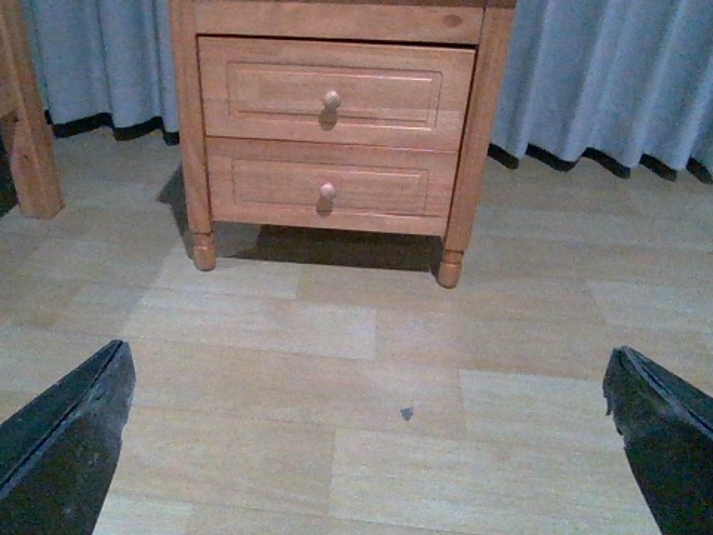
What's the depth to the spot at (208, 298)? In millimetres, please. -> Seen from the camera, the spot at (208, 298) lies at a depth of 948 mm.
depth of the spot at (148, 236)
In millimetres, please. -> The spot at (148, 236) has a depth from the camera of 1092 mm.
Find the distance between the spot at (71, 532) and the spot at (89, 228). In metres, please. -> Measured point to point, the spot at (71, 532) and the spot at (89, 228) are 1.133 m apart.
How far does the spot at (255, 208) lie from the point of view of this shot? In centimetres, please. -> Seen from the camera, the spot at (255, 208) lies at a depth of 88.4 cm.
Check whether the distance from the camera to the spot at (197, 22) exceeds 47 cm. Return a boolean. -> true
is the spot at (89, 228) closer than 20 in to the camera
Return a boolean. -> false
